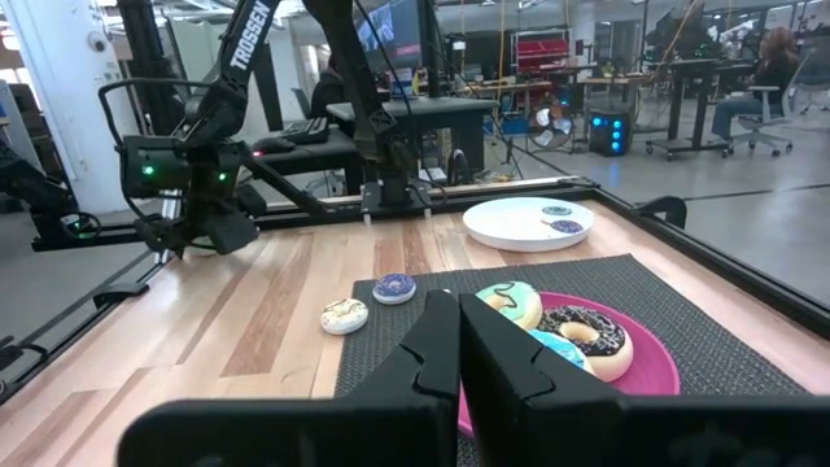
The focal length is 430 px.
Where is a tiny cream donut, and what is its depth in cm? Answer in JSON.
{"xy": [344, 317], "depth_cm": 42.8}
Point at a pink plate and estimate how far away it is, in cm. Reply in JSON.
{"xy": [650, 378], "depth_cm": 31.3}
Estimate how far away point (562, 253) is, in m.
0.561
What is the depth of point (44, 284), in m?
0.611
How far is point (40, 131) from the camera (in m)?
2.671
